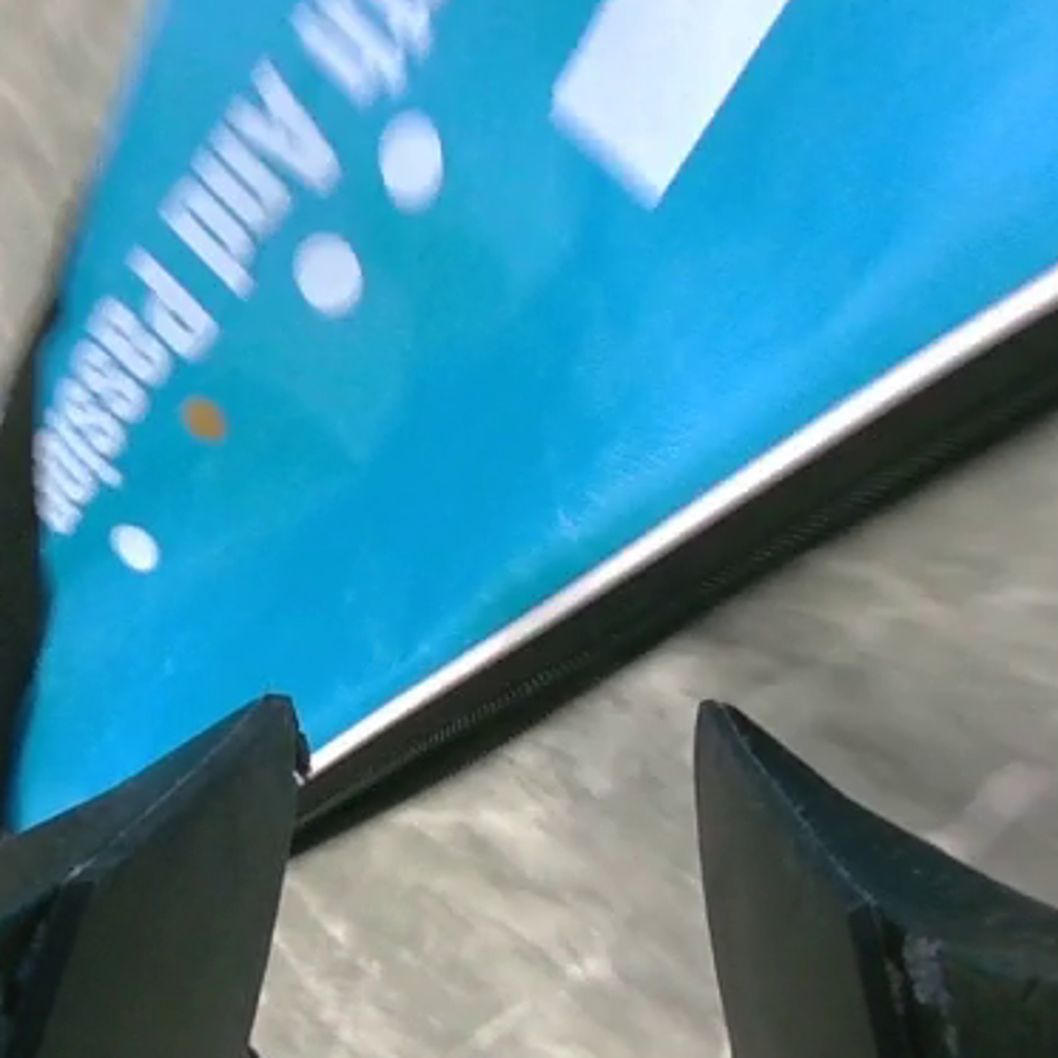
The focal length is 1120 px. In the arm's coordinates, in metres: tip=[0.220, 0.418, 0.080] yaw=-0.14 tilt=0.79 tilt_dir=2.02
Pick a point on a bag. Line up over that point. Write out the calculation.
Bag: pixel (538, 265)
Spot straight below the gripper: (612, 656)
Offset right in the image ≈ -0.011 m
Offset up in the image ≈ 0.060 m
Image right, in the arm's axes = (cos(yaw), sin(yaw)) = (cos(-0.14), sin(-0.14)) = (0.990, -0.140)
Image up, in the arm's axes = (-sin(yaw), cos(yaw)) = (0.140, 0.990)
Move = offset right * image right + offset up * image up = -0.011 * (0.990, -0.140) + 0.060 * (0.140, 0.990) = (-0.002, 0.061) m
New position = tip + move = (0.220, 0.418) + (-0.002, 0.061) = (0.218, 0.479) m
Length of the move = sqrt((-0.002)^2 + 0.061^2) = 0.061 m
Lined up before moving (within 0.02 m)? 0.061 >= 0.02, so no
